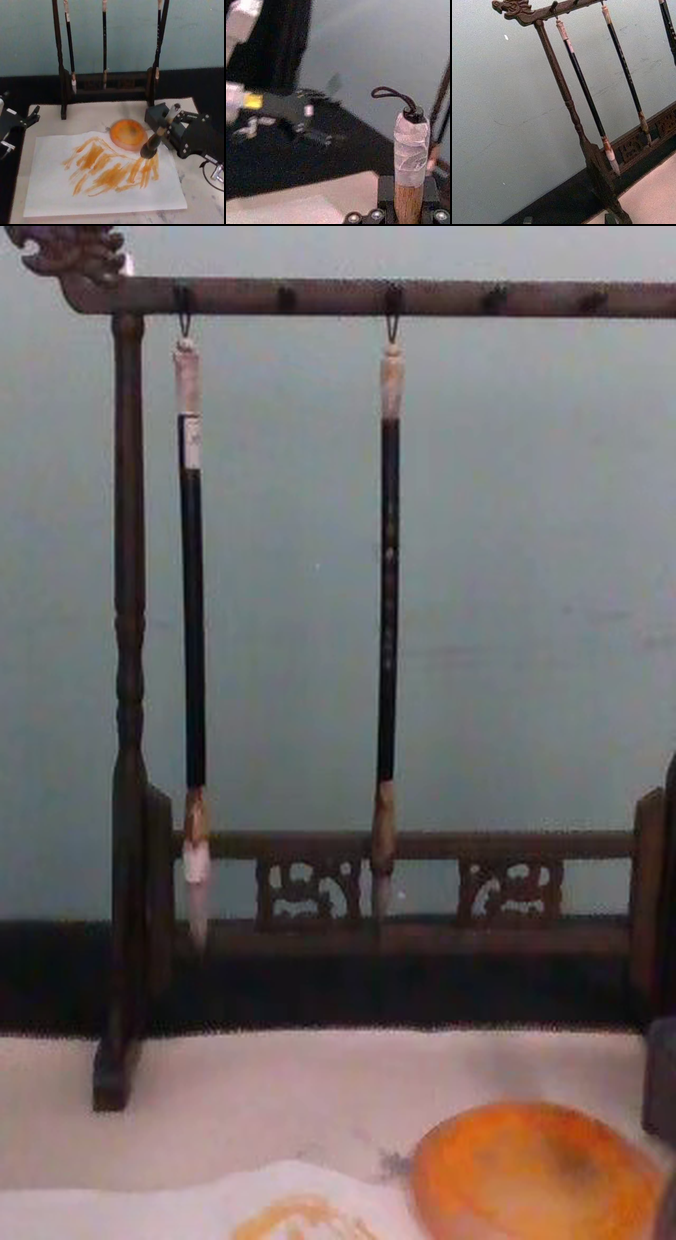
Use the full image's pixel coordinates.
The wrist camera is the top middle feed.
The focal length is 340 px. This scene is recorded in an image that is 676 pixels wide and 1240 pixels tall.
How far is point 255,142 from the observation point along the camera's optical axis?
0.674 metres

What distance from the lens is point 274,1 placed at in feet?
3.538

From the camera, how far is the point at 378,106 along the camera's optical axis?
0.847 m

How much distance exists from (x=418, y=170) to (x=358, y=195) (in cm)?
45.1

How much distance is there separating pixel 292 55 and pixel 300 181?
64.2cm

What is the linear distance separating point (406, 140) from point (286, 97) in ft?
1.318

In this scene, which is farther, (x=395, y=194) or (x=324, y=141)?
(x=324, y=141)

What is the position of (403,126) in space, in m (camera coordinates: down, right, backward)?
(0.005, 0.024, -0.122)

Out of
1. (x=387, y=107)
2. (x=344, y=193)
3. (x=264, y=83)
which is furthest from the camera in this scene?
(x=264, y=83)

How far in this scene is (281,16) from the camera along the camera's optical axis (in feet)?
3.558

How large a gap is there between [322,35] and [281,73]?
0.196 m

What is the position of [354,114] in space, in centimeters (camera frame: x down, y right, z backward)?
(0.6, 4.8, -92.9)

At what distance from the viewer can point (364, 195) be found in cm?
57.0

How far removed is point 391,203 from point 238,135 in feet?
1.163

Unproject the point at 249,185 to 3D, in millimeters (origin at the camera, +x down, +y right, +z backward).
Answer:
(109, -131, -544)

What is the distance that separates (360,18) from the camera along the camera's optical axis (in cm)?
89.5

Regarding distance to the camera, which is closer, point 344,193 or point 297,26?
point 344,193

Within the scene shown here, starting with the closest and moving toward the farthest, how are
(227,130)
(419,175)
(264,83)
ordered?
(419,175), (227,130), (264,83)

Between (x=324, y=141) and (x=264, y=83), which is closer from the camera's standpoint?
(x=324, y=141)

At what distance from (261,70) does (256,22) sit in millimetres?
156

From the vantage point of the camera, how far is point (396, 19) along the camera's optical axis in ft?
2.559

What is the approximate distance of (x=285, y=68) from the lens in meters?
1.139

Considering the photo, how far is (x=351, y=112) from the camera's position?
0.941 m
